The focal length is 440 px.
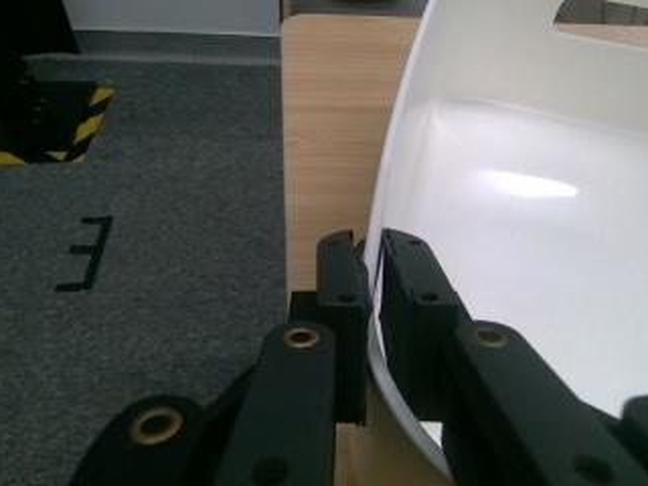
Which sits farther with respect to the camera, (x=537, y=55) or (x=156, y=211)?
(x=156, y=211)

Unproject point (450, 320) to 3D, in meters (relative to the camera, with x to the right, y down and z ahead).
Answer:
(0.022, 0.014, 0.077)

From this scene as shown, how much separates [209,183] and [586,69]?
945 mm

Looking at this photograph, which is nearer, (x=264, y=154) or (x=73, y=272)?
(x=73, y=272)

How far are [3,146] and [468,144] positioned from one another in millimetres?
1267

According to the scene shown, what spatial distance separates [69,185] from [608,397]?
3.839 ft

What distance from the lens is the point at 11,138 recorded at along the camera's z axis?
114.4 cm

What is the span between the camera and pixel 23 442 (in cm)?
71.7

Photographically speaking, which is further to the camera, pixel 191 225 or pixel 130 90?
pixel 130 90

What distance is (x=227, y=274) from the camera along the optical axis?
36.71 inches

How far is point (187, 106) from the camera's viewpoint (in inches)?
50.60

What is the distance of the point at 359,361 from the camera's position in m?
0.08

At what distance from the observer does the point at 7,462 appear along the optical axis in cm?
69.6

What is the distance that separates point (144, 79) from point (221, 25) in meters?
0.30

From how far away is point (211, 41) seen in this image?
1422mm

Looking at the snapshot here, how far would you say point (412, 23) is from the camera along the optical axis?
0.37m

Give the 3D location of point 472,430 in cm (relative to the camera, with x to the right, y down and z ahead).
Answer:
(2.2, 2.7, 6.3)
